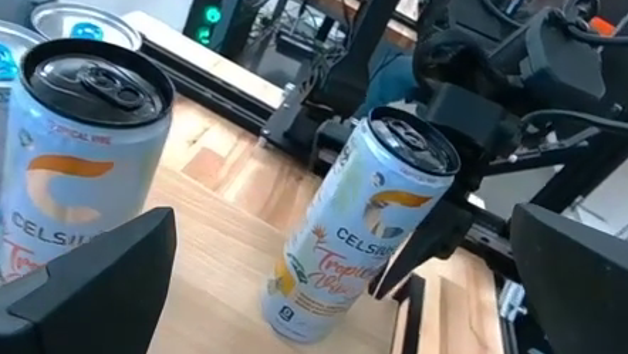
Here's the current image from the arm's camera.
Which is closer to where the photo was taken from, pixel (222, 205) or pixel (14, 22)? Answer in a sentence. Of pixel (14, 22) and pixel (222, 205), the one nearer the lens is pixel (14, 22).
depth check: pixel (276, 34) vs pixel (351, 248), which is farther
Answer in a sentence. As for pixel (276, 34) and pixel (351, 248), the farther away is pixel (276, 34).
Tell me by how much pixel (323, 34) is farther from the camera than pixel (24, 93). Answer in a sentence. Subtracting the depth of pixel (24, 93) from that of pixel (323, 34) gives 2780 millimeters.
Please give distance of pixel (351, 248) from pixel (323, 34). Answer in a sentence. Pixel (351, 248) and pixel (323, 34) are 2833 millimeters apart.
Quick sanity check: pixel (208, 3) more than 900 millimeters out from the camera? Yes.
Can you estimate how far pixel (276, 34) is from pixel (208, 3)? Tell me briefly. Straight-line distance, pixel (208, 3) to pixel (276, 34): 648 millimeters.
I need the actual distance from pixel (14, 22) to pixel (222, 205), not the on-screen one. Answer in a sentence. The estimated distance from pixel (222, 205) to pixel (14, 22) is 202 millimeters.
